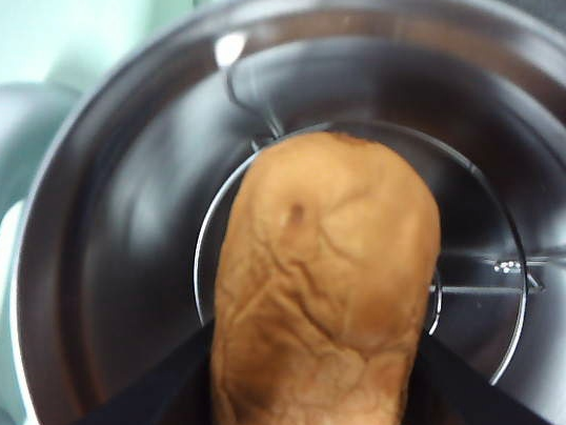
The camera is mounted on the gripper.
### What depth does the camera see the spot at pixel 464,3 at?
10.7 cm

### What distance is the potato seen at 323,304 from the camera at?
8.8 cm

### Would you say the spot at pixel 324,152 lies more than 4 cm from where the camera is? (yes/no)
Yes

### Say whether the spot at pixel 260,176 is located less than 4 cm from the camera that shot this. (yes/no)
No

